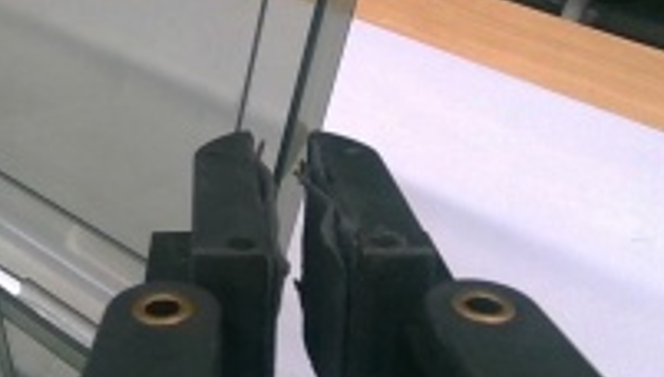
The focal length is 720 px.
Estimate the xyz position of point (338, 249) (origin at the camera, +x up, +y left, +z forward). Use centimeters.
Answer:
(-0.7, 0.0, 8.2)

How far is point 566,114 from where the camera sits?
0.906 ft

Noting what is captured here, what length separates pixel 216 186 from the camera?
85 mm

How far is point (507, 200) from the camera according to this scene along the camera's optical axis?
0.782 ft

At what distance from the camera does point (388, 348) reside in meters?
0.080

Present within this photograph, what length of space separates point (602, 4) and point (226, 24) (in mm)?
1842

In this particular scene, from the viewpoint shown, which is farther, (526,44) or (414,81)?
(526,44)

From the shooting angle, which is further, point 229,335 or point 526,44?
point 526,44

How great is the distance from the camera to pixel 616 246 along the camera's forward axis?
230mm

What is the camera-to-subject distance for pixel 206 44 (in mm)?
112

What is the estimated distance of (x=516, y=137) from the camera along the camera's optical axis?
0.861ft

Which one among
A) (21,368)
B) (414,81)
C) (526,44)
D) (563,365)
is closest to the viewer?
(563,365)

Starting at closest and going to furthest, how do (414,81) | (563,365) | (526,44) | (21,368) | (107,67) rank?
(563,365)
(107,67)
(21,368)
(414,81)
(526,44)

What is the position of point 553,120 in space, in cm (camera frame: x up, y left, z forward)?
(2.5, -7.8, 27.3)

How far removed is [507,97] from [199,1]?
0.190m

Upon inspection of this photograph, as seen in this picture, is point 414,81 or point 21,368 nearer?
point 21,368

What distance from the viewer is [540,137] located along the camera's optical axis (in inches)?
10.41

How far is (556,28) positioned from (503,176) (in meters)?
0.149

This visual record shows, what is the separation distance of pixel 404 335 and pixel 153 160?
0.073m

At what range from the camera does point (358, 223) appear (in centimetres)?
8.2

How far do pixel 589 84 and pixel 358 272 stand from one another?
0.281 m

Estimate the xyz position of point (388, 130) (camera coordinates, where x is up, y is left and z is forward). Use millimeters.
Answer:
(20, -19, 255)
